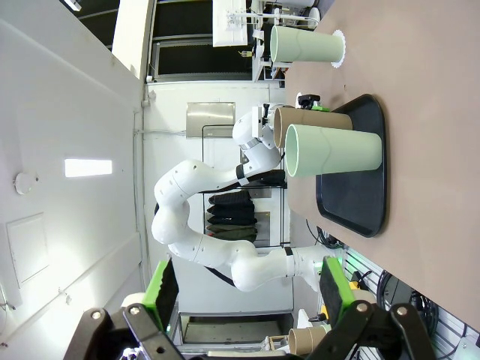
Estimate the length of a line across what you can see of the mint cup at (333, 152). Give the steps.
Physical span ~ 7.2 cm
Opposite edges: (333, 128), (333, 172)
Span in the image = 172 - 128 = 44 px
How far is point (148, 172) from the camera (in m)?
4.54
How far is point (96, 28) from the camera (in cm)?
376.5
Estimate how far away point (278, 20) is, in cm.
273.1
